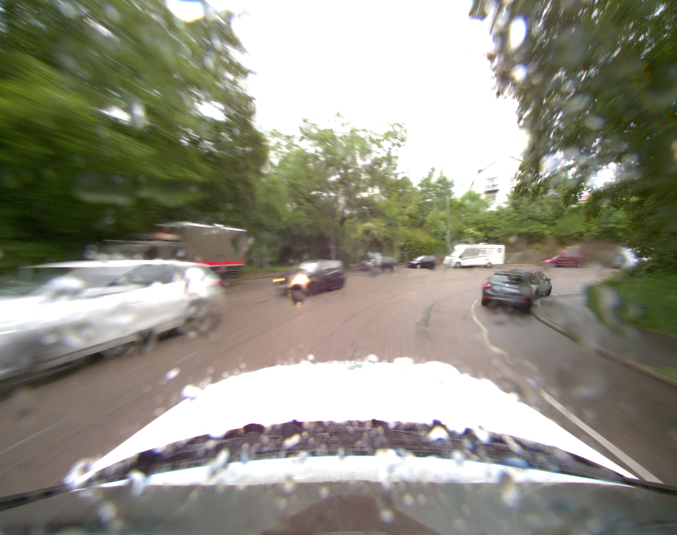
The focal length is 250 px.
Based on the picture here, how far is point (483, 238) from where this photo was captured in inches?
1393

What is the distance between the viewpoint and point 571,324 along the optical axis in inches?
274

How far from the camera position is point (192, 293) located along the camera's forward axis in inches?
215

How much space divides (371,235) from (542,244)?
25.4m

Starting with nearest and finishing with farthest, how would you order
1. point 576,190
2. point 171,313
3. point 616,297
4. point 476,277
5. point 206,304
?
point 171,313
point 206,304
point 616,297
point 576,190
point 476,277

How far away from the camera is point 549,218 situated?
121 feet

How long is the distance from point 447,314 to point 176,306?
735 cm

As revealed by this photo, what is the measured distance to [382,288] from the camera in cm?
1360

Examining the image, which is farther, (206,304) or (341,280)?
(341,280)

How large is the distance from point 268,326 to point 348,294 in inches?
221

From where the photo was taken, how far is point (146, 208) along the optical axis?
18.3 meters

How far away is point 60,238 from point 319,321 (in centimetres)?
1406

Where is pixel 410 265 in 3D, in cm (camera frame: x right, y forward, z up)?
(762, 2852, 11)

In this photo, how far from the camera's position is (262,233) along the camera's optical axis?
28871mm

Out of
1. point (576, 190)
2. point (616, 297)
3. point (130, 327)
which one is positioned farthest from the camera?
point (576, 190)

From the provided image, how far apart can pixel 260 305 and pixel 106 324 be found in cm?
464

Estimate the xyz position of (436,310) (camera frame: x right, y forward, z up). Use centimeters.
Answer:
(313, 851, -149)

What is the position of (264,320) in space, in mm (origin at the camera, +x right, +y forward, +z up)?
(-2014, 6460, -1366)

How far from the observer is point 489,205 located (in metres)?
45.4

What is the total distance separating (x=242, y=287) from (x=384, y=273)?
1371 centimetres

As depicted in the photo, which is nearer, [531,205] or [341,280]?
[341,280]

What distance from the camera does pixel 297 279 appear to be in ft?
36.0

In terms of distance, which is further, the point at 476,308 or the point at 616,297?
the point at 476,308
